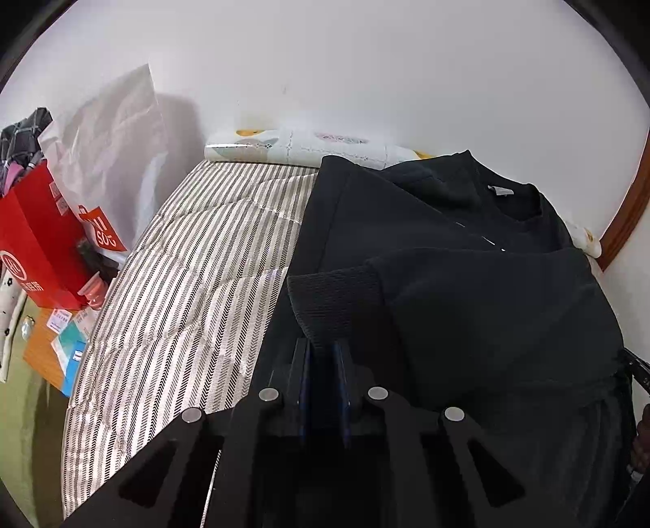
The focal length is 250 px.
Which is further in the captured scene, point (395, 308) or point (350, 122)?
point (350, 122)

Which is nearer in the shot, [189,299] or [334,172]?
[189,299]

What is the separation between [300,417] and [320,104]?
1.141 ft

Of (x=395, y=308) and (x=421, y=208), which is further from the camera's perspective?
(x=421, y=208)

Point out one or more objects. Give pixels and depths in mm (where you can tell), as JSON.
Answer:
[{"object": "black sweatshirt", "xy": [488, 308]}, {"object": "striped mattress", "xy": [191, 280], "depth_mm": 180}]

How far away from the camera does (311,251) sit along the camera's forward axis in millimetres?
178

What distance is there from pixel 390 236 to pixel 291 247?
0.085 m

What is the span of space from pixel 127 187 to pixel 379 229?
1.074 ft

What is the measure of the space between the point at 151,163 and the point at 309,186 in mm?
228

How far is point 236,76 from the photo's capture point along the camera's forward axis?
0.240m

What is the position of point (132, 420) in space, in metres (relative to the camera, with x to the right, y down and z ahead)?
(-0.123, 0.090, 0.107)

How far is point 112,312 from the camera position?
0.149 metres

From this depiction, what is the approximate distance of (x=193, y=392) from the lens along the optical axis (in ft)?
0.425

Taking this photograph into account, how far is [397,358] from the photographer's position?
0.129 metres

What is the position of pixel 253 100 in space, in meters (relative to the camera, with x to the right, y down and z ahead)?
(-0.096, -0.251, 0.268)

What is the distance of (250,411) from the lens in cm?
6.8

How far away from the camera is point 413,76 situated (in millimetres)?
233

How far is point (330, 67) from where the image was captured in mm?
235
